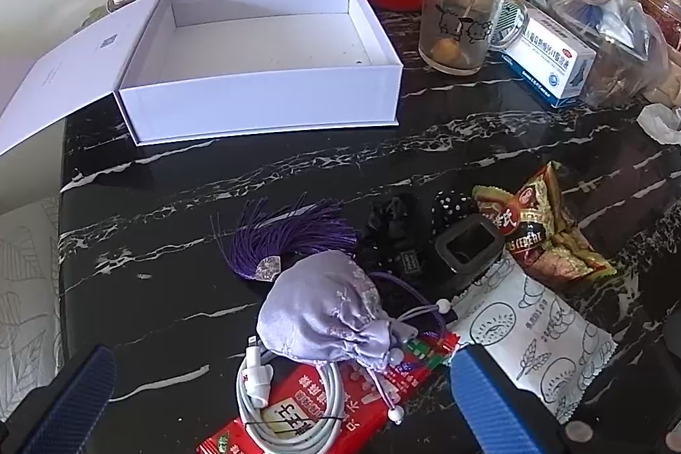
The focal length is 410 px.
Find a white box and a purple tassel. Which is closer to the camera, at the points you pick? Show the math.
White box: pixel (281, 53), depth ≈ 40.2 cm
Purple tassel: pixel (302, 229), depth ≈ 27.1 cm
Depths: 27.1 < 40.2
Closer to the camera: purple tassel
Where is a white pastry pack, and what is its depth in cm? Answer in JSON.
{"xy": [552, 354], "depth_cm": 17.1}
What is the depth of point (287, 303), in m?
0.192
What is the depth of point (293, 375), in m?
0.206
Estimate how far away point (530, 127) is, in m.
0.334
